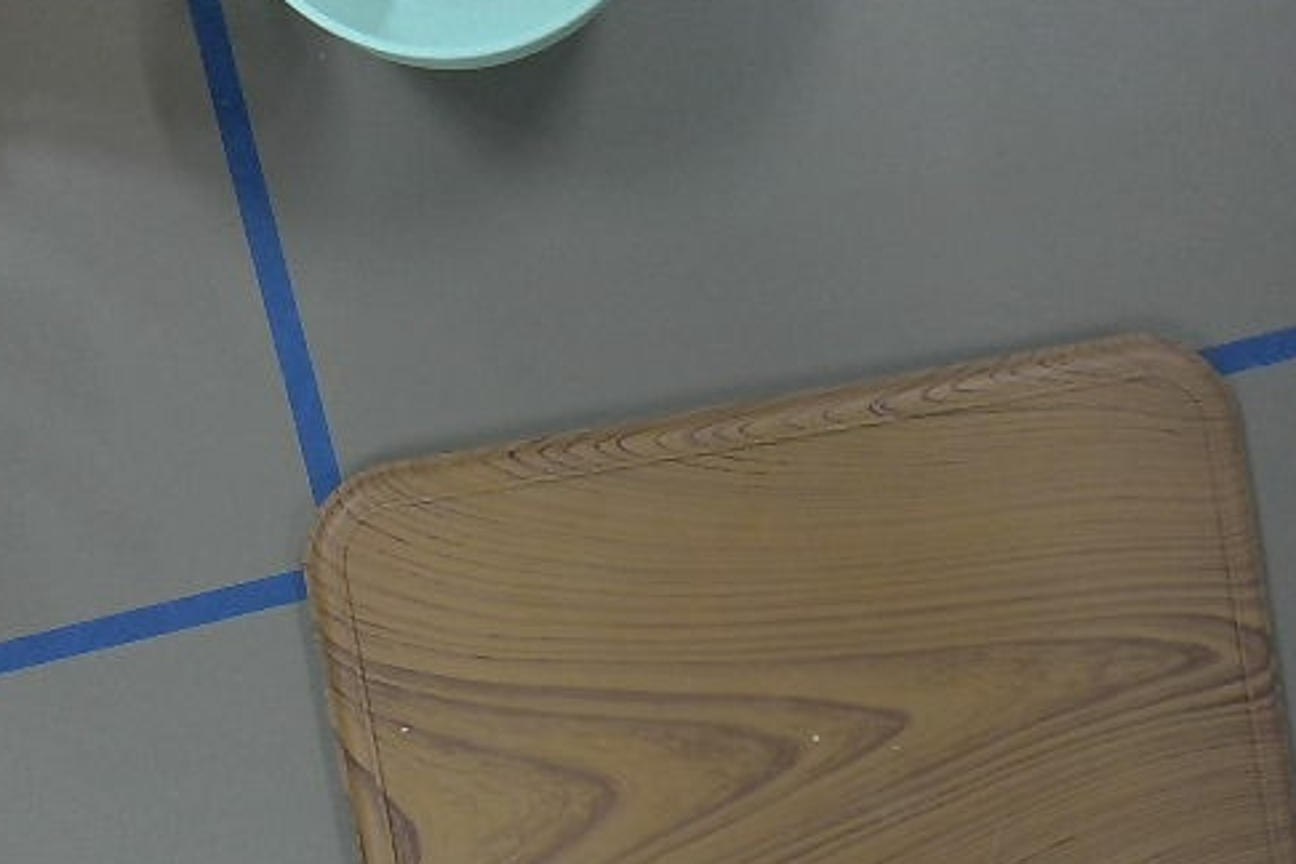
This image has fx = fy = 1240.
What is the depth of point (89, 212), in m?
0.40
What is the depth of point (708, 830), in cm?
39.0
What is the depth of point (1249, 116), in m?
0.40
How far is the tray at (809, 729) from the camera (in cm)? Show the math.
Actual size ≈ 29.9 cm
Opposite edges: (355, 811), (1274, 649)
Size in pixels = √((1274 - 355)² + (811 - 649)²) = 933 px
Depth = focal length × actual size / size in pixels = 1240 × 29.9 / 933 = 39.7 cm
